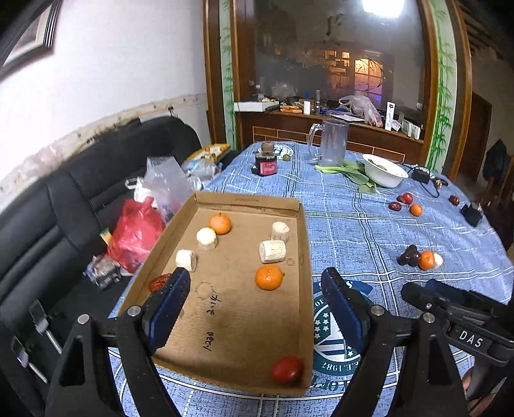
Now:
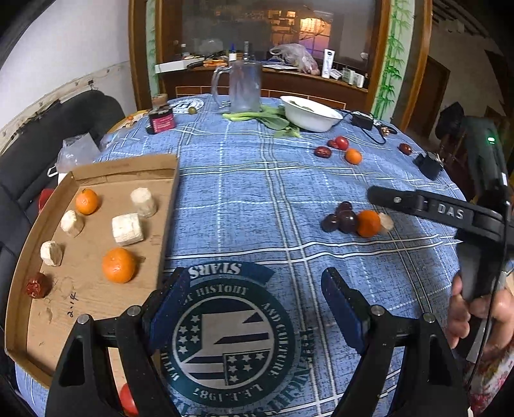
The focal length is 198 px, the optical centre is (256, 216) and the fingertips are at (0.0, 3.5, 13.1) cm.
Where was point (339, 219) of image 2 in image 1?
[409, 256]
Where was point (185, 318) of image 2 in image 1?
[319, 314]
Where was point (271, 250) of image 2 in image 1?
[369, 274]
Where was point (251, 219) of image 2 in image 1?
[354, 253]
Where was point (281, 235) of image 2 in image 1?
[374, 265]
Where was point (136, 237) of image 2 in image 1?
[280, 258]
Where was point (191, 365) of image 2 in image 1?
[322, 346]
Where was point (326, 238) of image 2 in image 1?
[401, 269]
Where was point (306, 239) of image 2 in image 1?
[390, 268]
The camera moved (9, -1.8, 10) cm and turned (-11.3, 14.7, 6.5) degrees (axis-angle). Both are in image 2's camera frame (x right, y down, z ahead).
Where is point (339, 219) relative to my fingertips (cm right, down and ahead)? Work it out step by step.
Same point in image 1: (409, 256)
Lens distortion: too large to triangulate
Depth by eye ≈ 21.1 cm
Right of the camera ≈ 9.4 cm
Down from the camera ≈ 0.4 cm
From the fingertips = (right, down, depth) - fingertips = (9.4, 0.4, 21.1) - (0.0, 3.5, 13.1) = (9.4, -3.1, 8.0) cm
Would the fingertips close on that exact spot? no
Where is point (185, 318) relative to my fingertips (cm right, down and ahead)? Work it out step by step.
Same point in image 1: (319, 314)
Lens distortion: too large to triangulate
Depth by eye ≈ 14.7 cm
Right of the camera ≈ -6.1 cm
Down from the camera ≈ 8.8 cm
From the fingertips = (right, down, depth) - fingertips = (-6.1, 8.8, 14.7) - (0.0, 3.5, 13.1) = (-6.1, 5.3, 1.6) cm
Would the fingertips close on that exact spot? no
